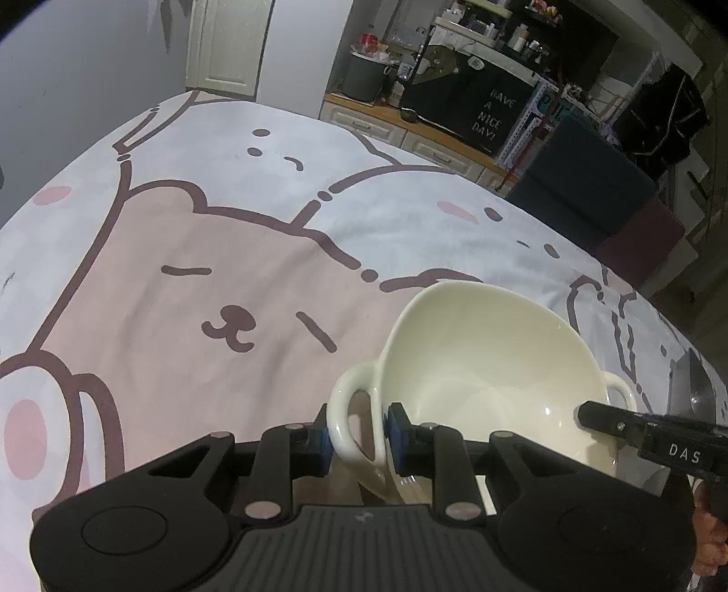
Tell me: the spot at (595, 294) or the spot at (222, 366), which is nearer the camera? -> spot at (222, 366)
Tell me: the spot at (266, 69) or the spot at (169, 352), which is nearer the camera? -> spot at (169, 352)
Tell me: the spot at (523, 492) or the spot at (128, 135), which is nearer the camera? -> spot at (523, 492)
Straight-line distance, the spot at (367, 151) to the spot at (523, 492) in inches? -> 14.9
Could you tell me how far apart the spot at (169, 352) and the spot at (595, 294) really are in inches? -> 17.3
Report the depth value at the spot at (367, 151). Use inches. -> 13.8
